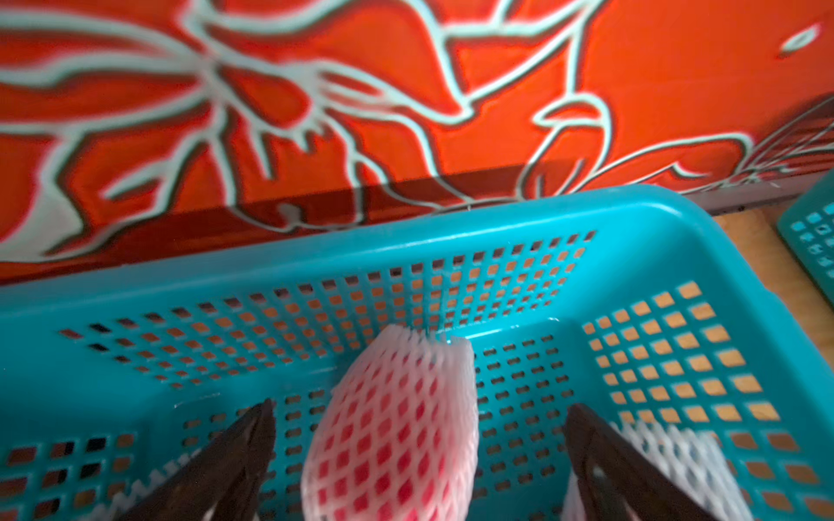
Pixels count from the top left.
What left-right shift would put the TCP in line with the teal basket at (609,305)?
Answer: It comes to 121 millimeters right.
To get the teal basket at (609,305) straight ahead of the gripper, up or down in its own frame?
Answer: Move down.
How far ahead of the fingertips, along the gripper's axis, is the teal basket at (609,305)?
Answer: Something like 91 millimeters.
